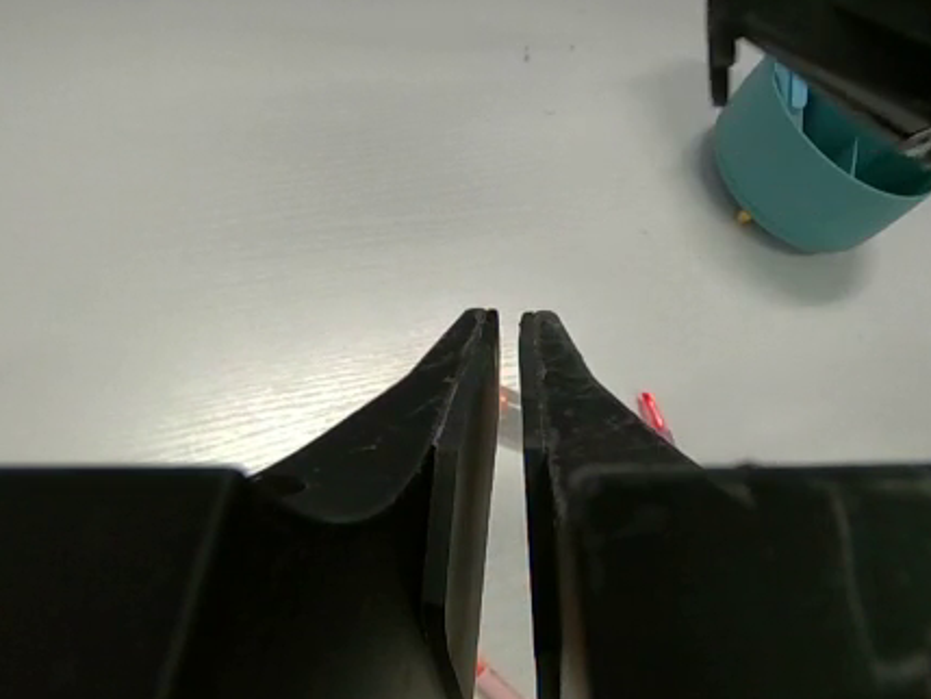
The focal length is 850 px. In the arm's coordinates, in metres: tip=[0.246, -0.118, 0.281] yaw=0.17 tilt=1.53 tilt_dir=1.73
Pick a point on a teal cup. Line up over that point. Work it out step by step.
Teal cup: pixel (817, 187)
Going straight down, the gripper lands at: (272, 627)
Gap right in the image ≈ 0.284 m
Gap up in the image ≈ 0.271 m
Image right, in the arm's axes = (cos(yaw), sin(yaw)) = (cos(0.17), sin(0.17)) = (0.986, 0.169)
Image up, in the arm's axes = (-sin(yaw), cos(yaw)) = (-0.169, 0.986)
Move = gap right * image right + gap up * image up = 0.284 * (0.986, 0.169) + 0.271 * (-0.169, 0.986) = (0.234, 0.315) m
New position = tip + move = (0.246, -0.118) + (0.234, 0.315) = (0.480, 0.197) m
Length of the move = sqrt(0.234^2 + 0.315^2) = 0.392 m
Lined up before moving (within 0.02 m)? 0.392 >= 0.02, so no
